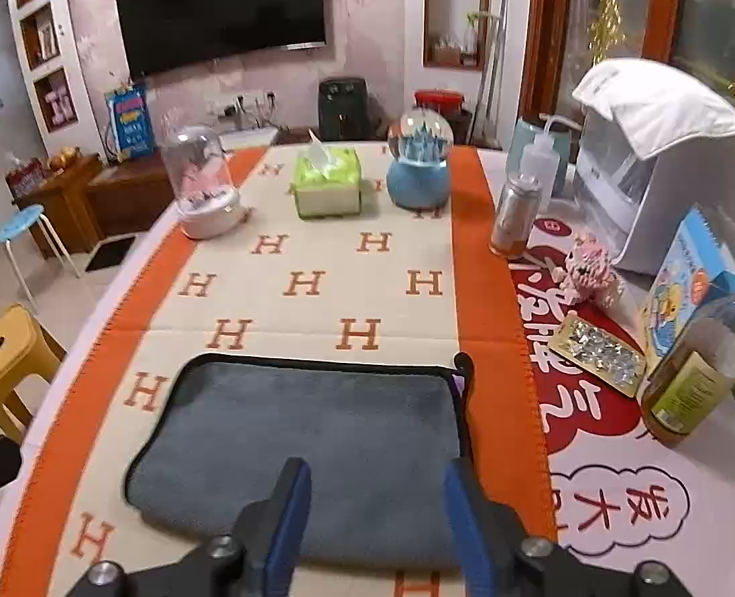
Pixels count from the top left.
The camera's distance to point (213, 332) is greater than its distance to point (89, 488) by 5.9 inches.
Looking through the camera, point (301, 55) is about 71.0 inches away.
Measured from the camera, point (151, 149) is 81.5 inches away.
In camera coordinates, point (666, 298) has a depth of 15.1 inches.
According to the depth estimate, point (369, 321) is 18.1 inches from the camera.
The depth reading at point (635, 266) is 19.7 inches.
